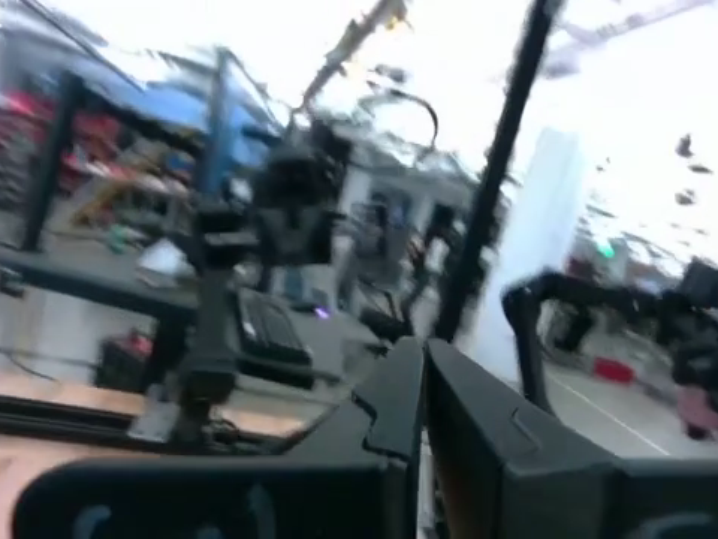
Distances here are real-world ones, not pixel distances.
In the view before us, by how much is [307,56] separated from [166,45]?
3.164 ft

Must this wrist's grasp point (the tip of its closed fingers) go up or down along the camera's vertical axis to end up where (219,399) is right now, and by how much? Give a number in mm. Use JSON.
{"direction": "down", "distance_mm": 168}

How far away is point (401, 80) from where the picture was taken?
384.5 centimetres

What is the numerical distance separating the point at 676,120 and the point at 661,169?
36.9 cm

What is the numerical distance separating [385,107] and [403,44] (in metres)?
0.493

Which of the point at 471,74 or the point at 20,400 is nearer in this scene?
the point at 20,400

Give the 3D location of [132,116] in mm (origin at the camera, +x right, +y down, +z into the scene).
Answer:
(-1136, -771, 2480)

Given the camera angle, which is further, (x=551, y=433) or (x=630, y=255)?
(x=630, y=255)

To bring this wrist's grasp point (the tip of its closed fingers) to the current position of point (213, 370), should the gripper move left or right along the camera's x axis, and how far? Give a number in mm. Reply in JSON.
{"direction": "left", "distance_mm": 215}

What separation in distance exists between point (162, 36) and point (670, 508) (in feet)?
12.969

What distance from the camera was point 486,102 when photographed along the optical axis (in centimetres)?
385.5

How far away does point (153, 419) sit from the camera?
2.476 feet

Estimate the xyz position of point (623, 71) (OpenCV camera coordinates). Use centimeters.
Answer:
(205.4, -154.1, 366.5)

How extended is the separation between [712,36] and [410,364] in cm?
438.8

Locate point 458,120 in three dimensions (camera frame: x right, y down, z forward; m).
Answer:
(0.805, -1.197, 3.877)

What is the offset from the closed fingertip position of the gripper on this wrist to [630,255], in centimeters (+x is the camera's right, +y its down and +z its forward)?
(203.8, -12.7, 344.8)

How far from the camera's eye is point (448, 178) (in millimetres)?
3708

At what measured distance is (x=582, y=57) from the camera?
3836mm

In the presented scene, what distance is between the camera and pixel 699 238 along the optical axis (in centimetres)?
330.8

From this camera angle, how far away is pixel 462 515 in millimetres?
73

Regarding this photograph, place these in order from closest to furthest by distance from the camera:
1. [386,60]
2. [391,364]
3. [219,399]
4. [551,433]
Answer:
1. [551,433]
2. [391,364]
3. [219,399]
4. [386,60]

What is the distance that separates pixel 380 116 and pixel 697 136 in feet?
7.698

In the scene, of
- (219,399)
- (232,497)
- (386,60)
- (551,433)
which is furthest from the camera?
(386,60)

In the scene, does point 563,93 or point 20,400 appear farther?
point 563,93

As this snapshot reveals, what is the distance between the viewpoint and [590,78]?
12.501ft

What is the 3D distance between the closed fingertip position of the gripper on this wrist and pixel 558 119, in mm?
4136

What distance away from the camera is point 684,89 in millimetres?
3421
